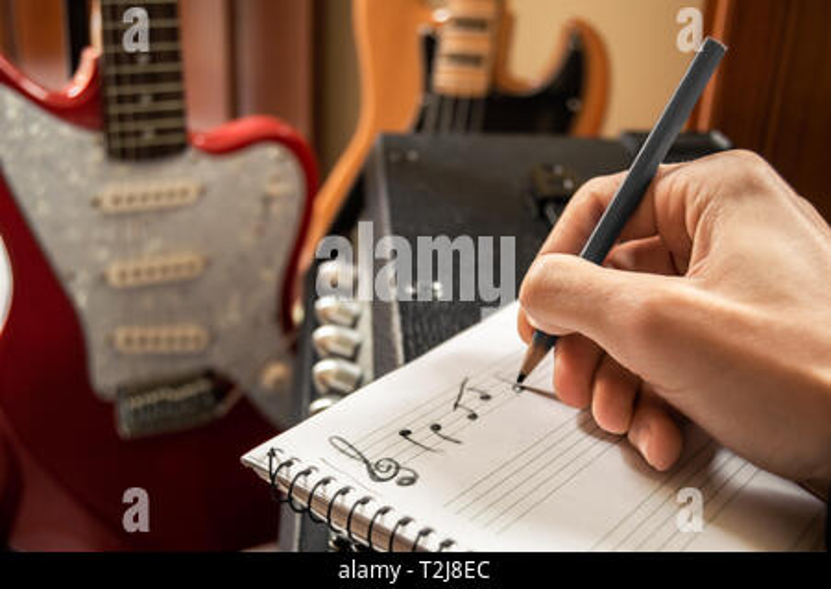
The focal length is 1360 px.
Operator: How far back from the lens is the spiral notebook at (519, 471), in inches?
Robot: 19.6 in from the camera.
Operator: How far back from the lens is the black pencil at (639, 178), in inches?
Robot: 21.5 in from the camera.
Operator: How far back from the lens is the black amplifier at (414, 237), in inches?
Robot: 28.0 in from the camera.
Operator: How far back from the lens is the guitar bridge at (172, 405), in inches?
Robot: 35.9 in from the camera.
